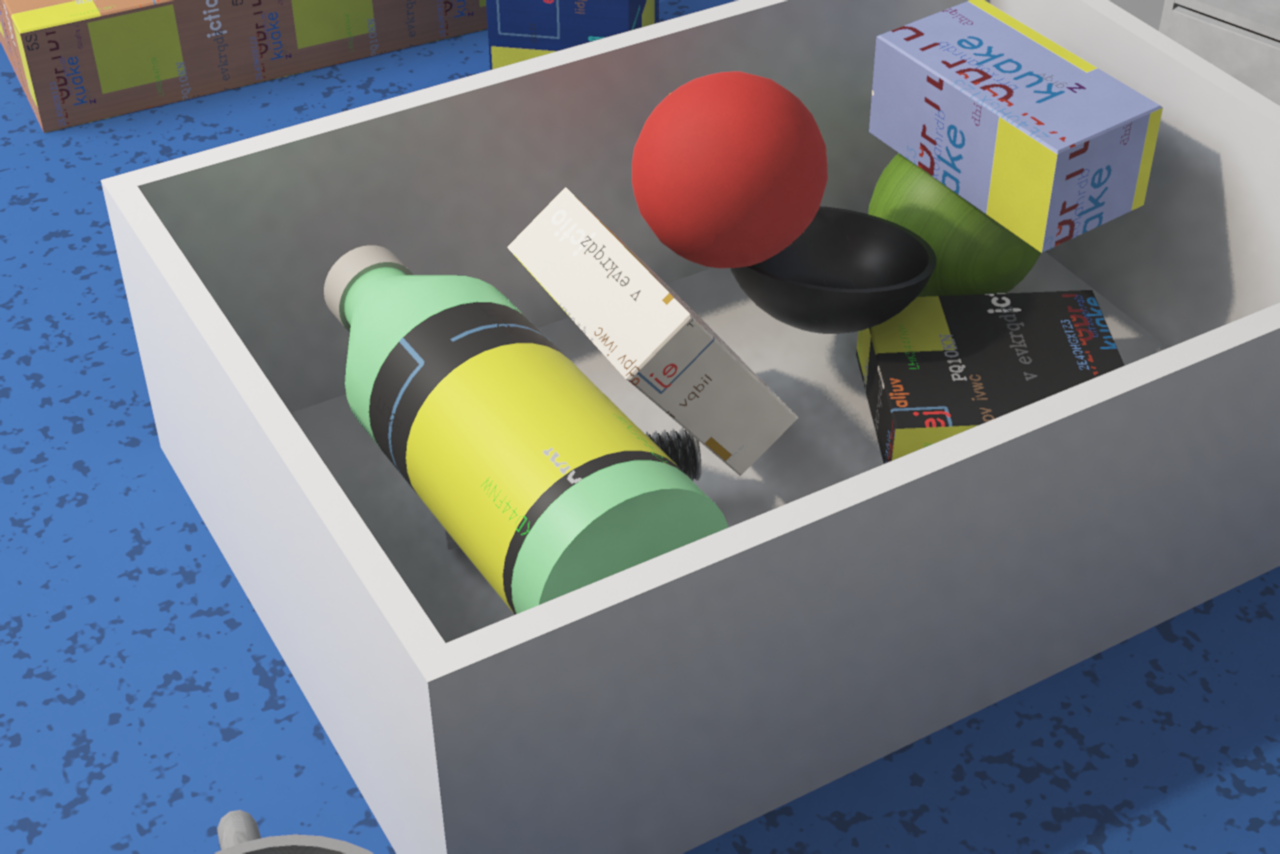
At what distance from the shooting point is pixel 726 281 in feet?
2.565

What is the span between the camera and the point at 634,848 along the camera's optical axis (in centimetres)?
54.8

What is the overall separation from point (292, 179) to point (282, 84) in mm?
274

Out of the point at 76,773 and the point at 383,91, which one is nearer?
the point at 76,773

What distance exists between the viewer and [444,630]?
62.9cm

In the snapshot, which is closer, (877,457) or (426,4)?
(877,457)

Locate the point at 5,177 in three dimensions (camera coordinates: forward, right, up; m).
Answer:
(0.849, -0.290, 0.114)

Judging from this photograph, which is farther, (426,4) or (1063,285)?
(426,4)

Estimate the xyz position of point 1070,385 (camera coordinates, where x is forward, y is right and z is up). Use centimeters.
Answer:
(68.3, 15.8, 1.5)

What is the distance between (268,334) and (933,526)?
0.280 m

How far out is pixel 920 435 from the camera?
66.9cm

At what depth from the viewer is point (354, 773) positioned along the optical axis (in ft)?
1.904

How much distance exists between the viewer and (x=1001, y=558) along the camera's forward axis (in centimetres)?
56.0

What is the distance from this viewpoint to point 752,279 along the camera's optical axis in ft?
2.228

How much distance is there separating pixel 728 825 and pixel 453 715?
0.132 metres

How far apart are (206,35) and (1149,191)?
44.6 centimetres

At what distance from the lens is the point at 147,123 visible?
2.901ft
